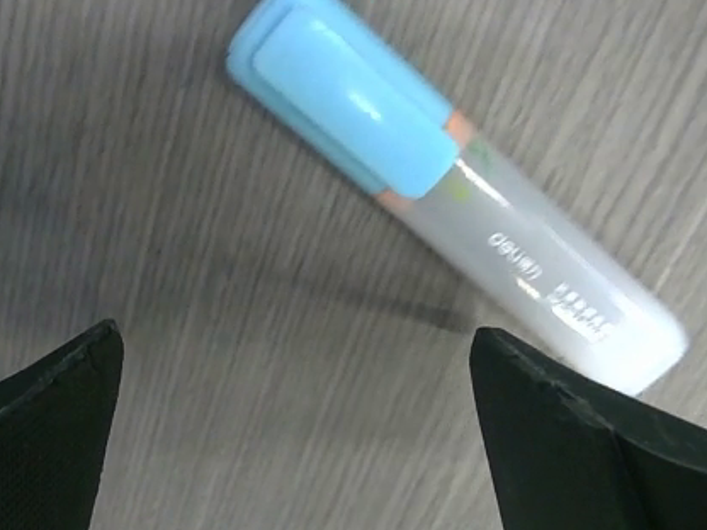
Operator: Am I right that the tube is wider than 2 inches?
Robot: no
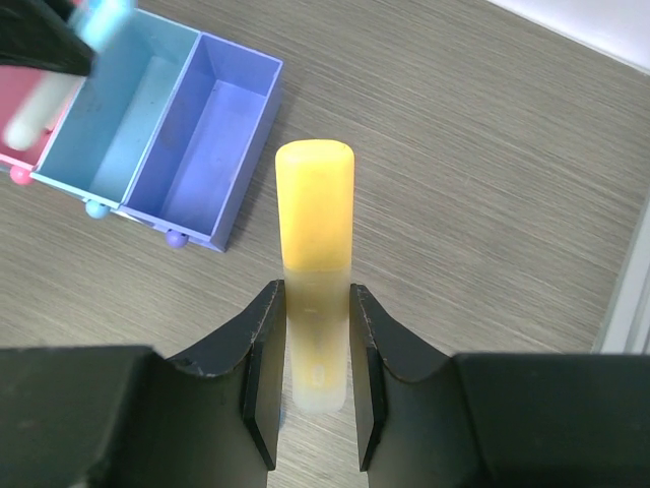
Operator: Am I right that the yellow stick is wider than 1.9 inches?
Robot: no
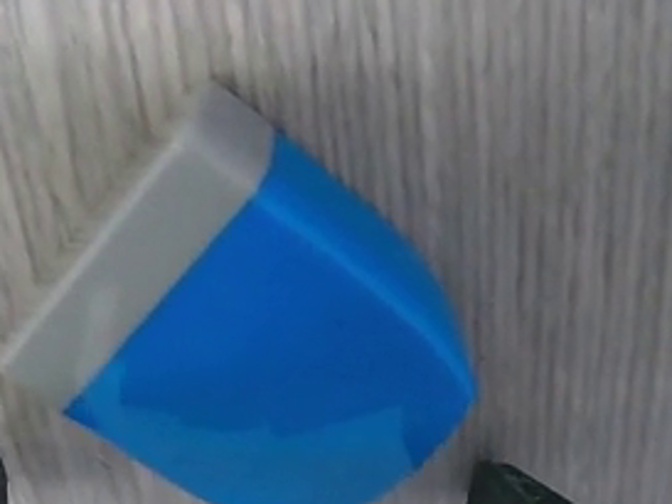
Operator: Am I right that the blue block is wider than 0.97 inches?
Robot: yes
